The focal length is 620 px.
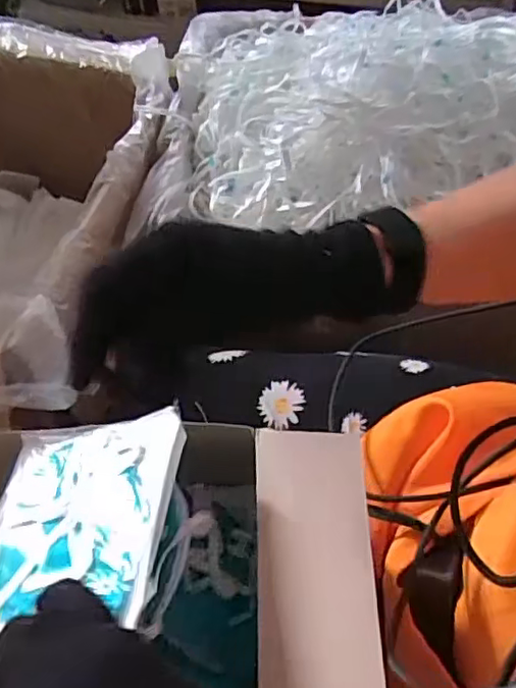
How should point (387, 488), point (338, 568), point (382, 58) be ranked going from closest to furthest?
point (338, 568) → point (387, 488) → point (382, 58)

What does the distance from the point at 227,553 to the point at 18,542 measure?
169 mm

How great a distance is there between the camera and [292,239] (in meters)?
0.335

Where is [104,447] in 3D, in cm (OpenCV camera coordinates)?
(-10.1, 6.8, 41.6)

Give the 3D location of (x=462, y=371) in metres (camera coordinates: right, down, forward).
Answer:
(0.194, 0.025, 0.584)

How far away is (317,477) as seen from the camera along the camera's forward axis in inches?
16.21

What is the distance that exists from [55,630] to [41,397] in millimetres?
305

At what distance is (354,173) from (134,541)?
42.9 centimetres

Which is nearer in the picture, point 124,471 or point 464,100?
point 124,471

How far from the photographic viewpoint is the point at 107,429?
1.389 ft

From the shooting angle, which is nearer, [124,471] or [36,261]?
[124,471]

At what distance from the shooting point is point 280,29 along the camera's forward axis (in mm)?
726

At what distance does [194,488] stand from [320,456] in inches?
6.49

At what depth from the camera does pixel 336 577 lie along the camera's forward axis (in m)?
0.394

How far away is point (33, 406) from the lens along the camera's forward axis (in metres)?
0.568

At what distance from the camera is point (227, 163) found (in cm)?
69.1

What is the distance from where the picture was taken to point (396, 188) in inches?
24.07

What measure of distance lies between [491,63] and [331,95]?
0.178 metres

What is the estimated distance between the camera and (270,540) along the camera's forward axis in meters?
0.406

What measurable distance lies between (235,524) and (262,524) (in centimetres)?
11.4

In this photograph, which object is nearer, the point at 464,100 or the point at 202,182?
the point at 464,100

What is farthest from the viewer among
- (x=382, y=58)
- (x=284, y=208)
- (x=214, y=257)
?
(x=284, y=208)

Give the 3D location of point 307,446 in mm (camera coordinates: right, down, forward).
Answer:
(33, 68, 418)
